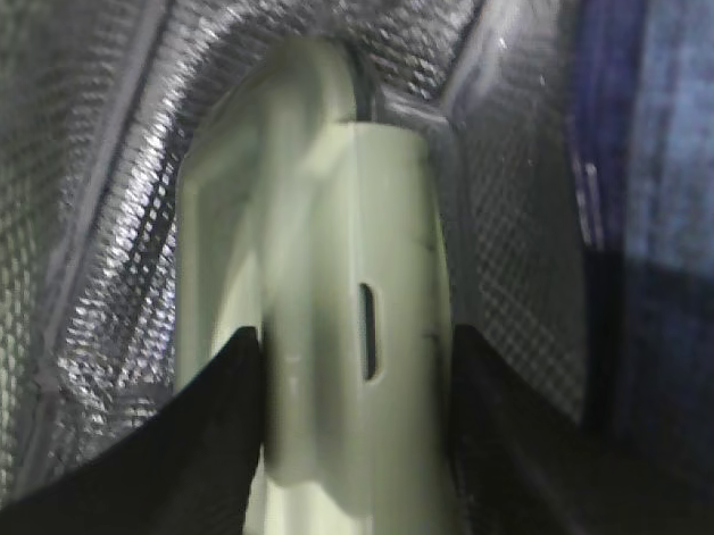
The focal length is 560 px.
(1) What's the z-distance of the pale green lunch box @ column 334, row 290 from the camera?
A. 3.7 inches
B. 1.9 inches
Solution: A. 3.7 inches
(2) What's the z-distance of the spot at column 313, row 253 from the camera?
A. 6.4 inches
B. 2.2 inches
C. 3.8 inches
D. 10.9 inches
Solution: C. 3.8 inches
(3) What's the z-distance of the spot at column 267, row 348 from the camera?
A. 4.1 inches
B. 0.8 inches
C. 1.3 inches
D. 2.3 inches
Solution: A. 4.1 inches
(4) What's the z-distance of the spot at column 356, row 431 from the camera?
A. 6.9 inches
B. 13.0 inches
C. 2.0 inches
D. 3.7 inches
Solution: D. 3.7 inches
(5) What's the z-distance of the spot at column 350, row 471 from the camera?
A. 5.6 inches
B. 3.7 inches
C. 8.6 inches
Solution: B. 3.7 inches
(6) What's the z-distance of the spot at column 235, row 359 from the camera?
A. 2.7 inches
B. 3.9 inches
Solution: B. 3.9 inches
